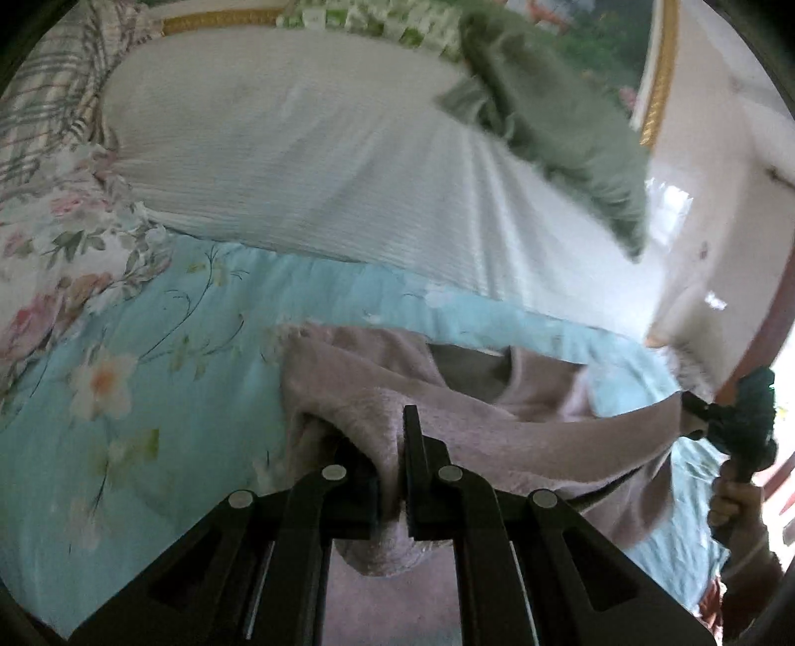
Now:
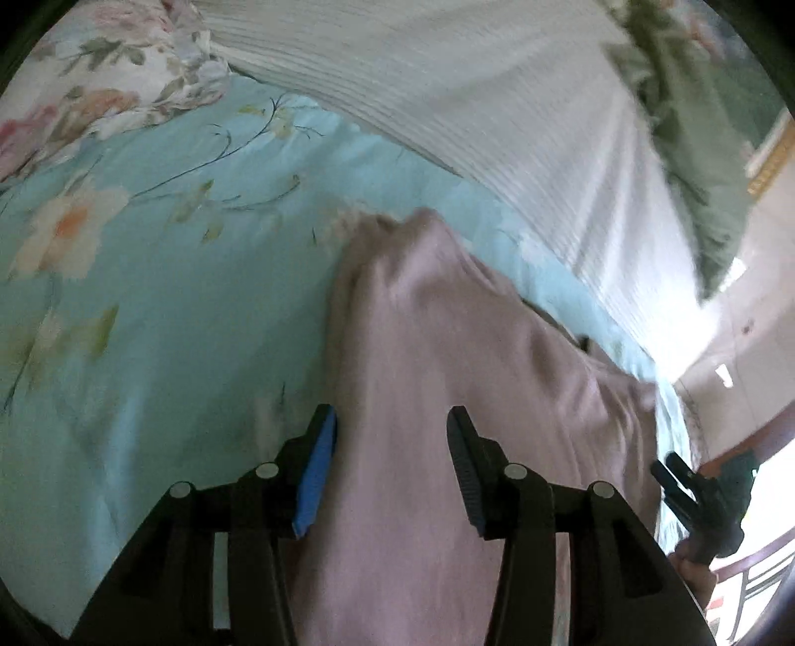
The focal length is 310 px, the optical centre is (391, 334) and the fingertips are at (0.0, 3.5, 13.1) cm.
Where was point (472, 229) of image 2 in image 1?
[378, 304]
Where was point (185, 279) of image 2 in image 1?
[193, 404]
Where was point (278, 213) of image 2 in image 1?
[236, 348]
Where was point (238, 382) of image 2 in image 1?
[240, 457]
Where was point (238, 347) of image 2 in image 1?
[236, 437]
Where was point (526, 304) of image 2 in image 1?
[434, 348]
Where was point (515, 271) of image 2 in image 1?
[424, 322]
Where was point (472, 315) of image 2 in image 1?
[387, 376]
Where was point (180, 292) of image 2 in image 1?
[192, 413]
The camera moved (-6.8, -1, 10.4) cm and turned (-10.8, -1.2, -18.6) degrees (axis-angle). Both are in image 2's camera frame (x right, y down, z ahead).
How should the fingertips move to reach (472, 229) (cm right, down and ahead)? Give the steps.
Same point in image 1: (378, 304)
Lens distortion: too large to triangulate
Depth ~ 31.5 cm
Right of the camera ~ 8.8 cm
Down from the camera ~ -11.4 cm
Offset = (right, down, depth) - fingertips = (8.8, -11.4, 31.5) - (0.0, 3.5, 13.1) = (8.8, -14.9, 18.4) cm
Between the fingers? no
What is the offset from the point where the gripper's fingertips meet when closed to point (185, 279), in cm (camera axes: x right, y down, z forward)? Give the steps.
Same point in image 1: (193, 404)
Lens distortion: too large to triangulate
Depth ~ 14.8 cm
Right of the camera ~ -11.9 cm
Down from the camera ~ -3.2 cm
Offset = (right, down, depth) - fingertips = (-11.9, -3.2, 14.8) - (0.0, 3.5, 13.1) = (-11.9, -6.7, 1.7) cm
Between the fingers? no
